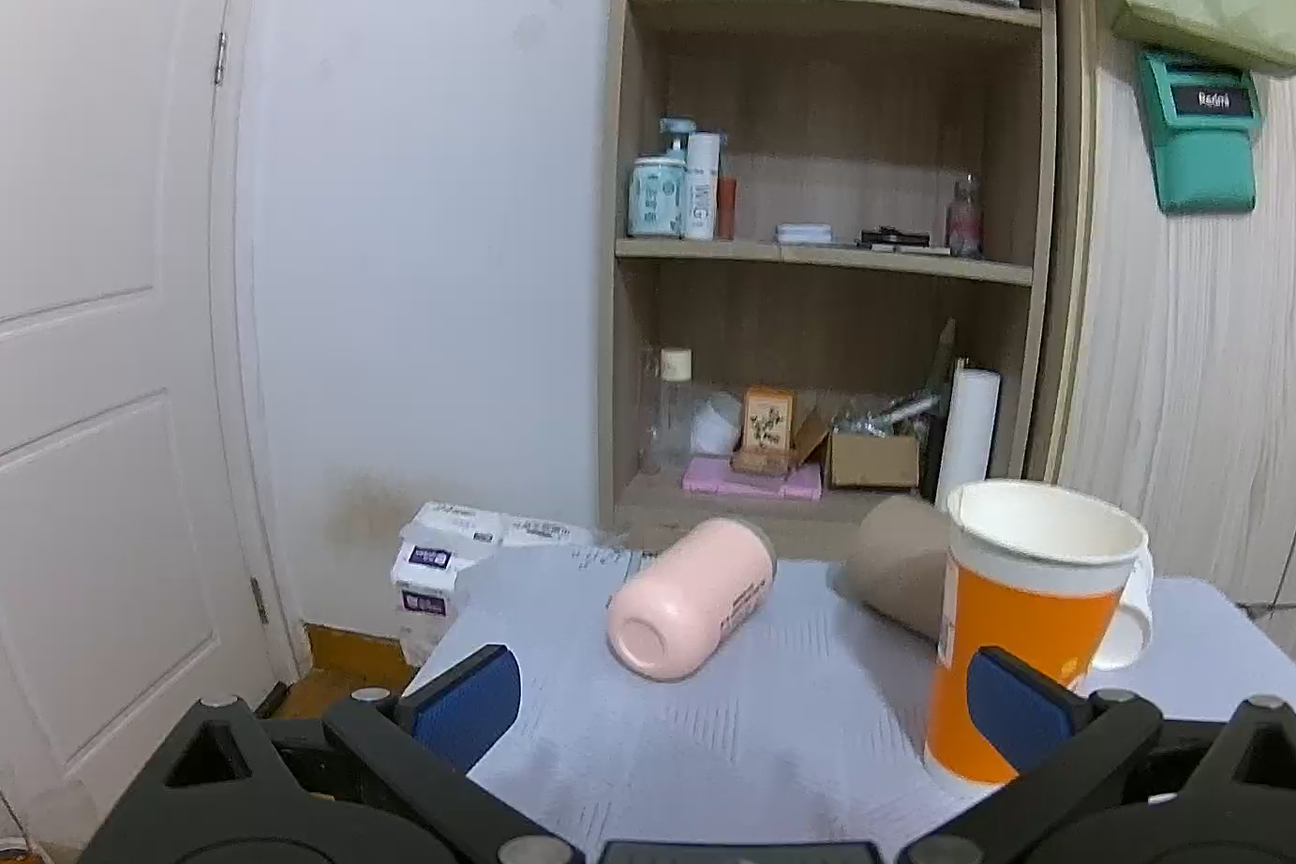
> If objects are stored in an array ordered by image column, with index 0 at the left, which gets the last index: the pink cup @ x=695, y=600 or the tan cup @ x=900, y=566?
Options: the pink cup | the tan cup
the tan cup
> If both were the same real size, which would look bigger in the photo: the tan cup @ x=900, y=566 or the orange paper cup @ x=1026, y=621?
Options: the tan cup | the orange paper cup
the orange paper cup
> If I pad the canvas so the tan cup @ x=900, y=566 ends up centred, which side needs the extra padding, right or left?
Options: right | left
right
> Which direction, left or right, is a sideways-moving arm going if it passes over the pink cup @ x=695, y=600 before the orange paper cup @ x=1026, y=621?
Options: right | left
right
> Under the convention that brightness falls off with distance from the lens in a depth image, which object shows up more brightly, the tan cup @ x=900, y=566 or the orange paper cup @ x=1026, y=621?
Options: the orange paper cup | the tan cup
the orange paper cup
